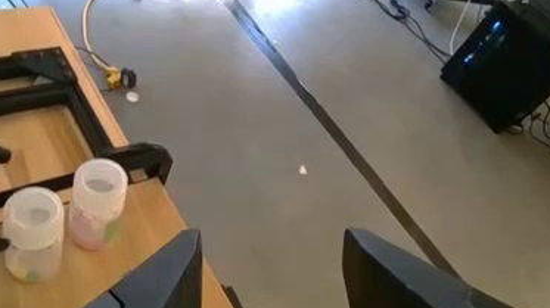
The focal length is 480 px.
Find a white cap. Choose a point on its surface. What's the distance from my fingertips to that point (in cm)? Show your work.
Where the fingertips would meet: at (282, 246), depth ≈ 10.9 cm
White cap: at (34, 211), depth ≈ 28.9 cm
Forward = object depth − fingertip depth = 28.9 − 10.9 = 18.0 cm
Right of the fingertips ≈ -13.3 cm
Down from the fingertips ≈ 1.0 cm
Distance = √(forward² + right² + down²) = √(18.0² + (-13.3)² + 1.0²) = 22.4 cm
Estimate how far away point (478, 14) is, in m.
3.179
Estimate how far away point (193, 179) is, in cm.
168.1
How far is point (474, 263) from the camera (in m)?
1.849
